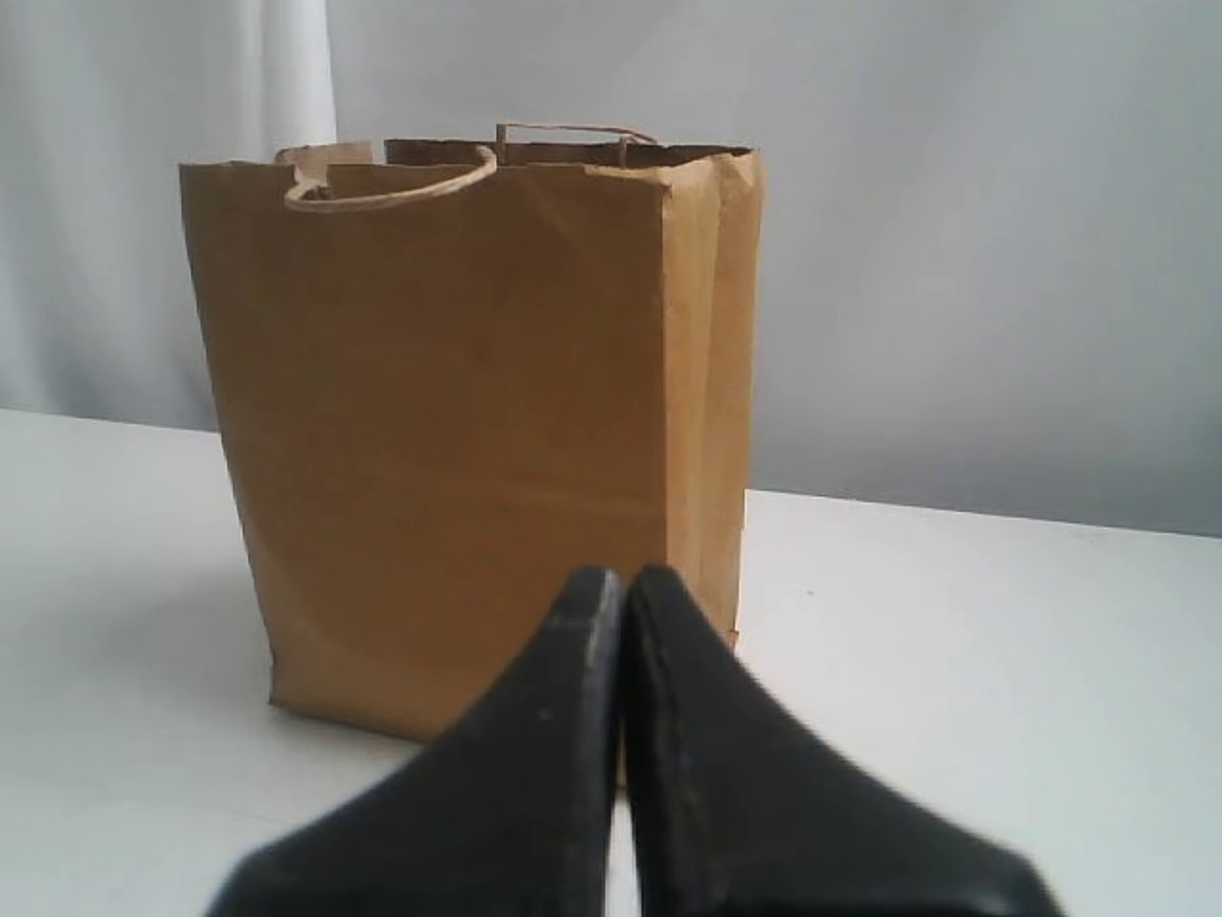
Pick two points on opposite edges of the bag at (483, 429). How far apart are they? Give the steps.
Physical size ~ 24.7 cm
Edge pixels: (228, 457), (750, 401)
Size in the image = sqrt((750 - 228)**2 + (457 - 401)**2) = 525 px
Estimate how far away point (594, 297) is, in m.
0.348
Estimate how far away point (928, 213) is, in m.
0.718
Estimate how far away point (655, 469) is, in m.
0.364
